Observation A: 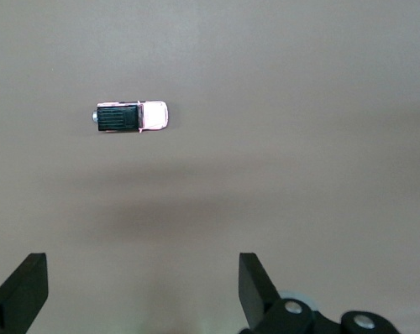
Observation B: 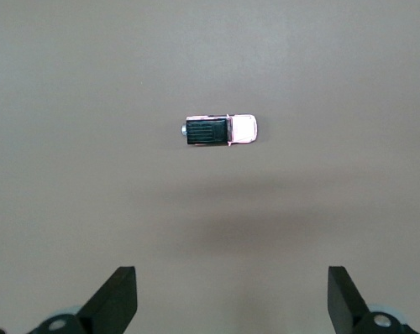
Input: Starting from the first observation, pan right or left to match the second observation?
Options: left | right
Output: left
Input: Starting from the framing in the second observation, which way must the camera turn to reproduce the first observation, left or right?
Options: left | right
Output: right
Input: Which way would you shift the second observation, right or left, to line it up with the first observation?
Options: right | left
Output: left
